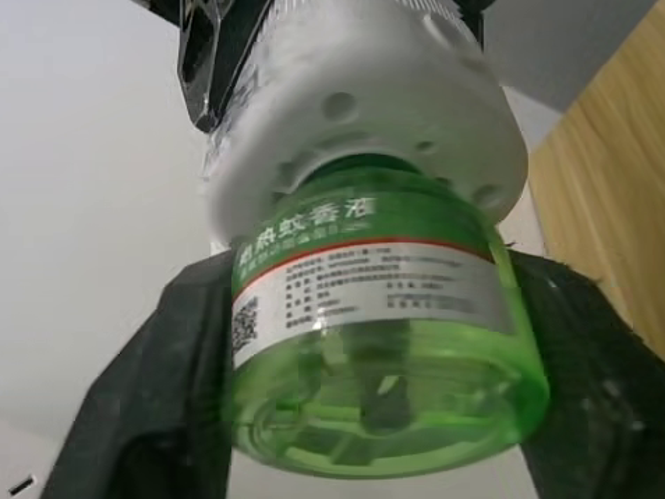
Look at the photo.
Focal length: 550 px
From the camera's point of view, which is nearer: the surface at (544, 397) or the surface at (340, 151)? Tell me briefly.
That would be the surface at (544, 397).
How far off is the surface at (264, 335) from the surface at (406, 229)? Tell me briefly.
approx 2.1 centimetres
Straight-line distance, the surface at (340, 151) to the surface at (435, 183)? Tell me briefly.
They're about 2.0 centimetres apart.
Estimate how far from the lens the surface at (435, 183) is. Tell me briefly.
It's 7.6 centimetres away.
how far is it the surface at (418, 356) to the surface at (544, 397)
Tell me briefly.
I get 1.9 centimetres.
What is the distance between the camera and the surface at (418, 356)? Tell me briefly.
It's 6.1 centimetres away.
